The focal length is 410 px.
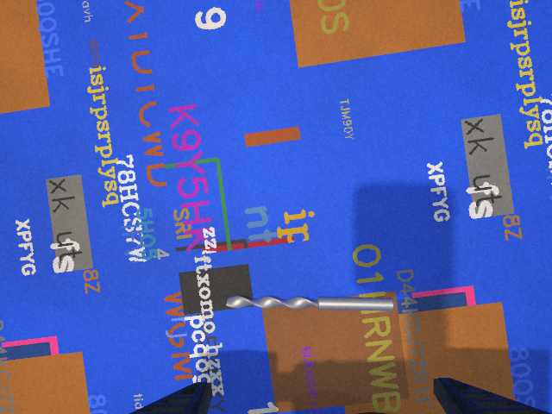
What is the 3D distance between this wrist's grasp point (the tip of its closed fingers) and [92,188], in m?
0.122

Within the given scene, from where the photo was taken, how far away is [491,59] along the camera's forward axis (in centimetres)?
16.7

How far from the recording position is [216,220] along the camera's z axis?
173 mm

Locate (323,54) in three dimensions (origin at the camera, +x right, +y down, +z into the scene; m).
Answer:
(0.020, -0.063, 0.171)

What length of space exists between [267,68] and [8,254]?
0.138 m

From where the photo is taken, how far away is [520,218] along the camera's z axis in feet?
0.545

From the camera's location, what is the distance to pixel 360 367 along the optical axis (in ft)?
0.557

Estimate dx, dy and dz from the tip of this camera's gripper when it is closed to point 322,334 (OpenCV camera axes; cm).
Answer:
(0.5, -0.4, 4.0)

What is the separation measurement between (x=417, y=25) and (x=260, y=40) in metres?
0.065

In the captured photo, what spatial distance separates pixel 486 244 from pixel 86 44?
0.613 ft

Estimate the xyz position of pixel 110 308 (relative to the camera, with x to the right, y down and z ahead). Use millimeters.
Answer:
(-71, 43, 176)

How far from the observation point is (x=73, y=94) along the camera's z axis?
0.177 metres

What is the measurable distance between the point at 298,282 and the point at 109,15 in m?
0.139

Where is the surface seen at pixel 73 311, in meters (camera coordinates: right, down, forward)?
(-0.087, 0.045, 0.177)

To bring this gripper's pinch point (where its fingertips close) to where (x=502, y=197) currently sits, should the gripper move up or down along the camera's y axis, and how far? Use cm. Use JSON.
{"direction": "up", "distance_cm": 6.1}

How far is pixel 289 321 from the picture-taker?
0.562 ft

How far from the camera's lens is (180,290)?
0.174 metres

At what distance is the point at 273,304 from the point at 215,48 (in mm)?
110

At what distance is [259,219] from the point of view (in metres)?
0.172

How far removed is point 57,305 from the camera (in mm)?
177

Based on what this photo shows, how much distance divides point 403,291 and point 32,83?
18.1cm
